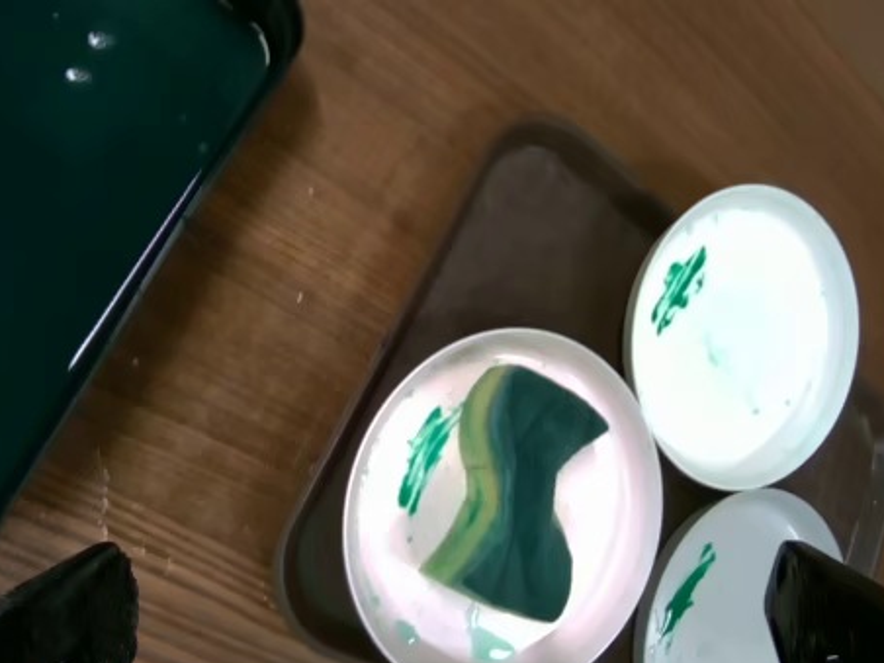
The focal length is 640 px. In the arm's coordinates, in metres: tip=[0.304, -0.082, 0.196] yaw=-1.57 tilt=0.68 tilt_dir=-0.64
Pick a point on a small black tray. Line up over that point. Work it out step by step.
Small black tray: pixel (558, 227)
Spot straight below the gripper: (244, 459)
Error right in the image ≈ 0.165 m
Error up in the image ≈ 0.126 m
Image right, in the arm's axes = (cos(yaw), sin(yaw)) = (cos(-1.57), sin(-1.57)) = (0.001, -1.000)
Image up, in the arm's axes = (-sin(yaw), cos(yaw)) = (1.000, 0.001)
Move = error right * image right + error up * image up = 0.165 * (0.001, -1.000) + 0.126 * (1.000, 0.001) = (0.126, -0.165) m
Goal = tip + move = (0.304, -0.082) + (0.126, -0.165) = (0.430, -0.247) m
Length of the move = sqrt(0.126^2 + (-0.165)^2) = 0.208 m
Lined up before moving (within 0.02 m)? 0.208 >= 0.02, so no
